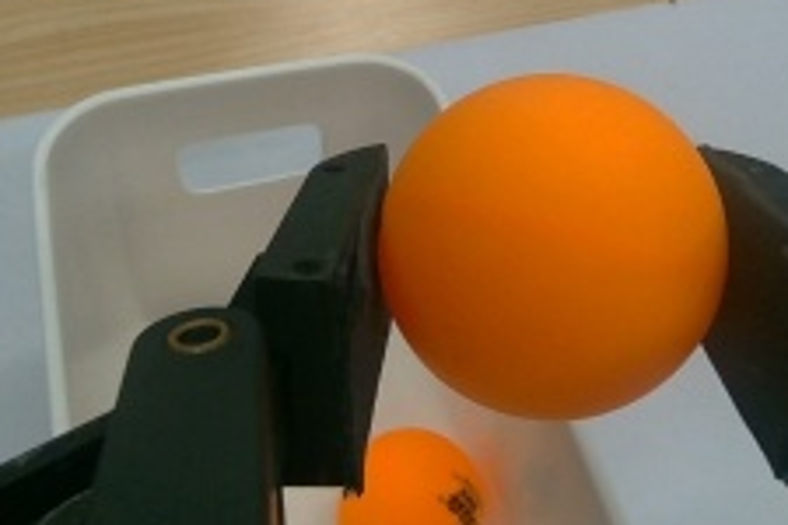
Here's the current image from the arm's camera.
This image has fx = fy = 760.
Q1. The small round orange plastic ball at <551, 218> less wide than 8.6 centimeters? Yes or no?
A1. Yes

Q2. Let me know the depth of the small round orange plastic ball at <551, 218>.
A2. Approx. 8.2 centimeters

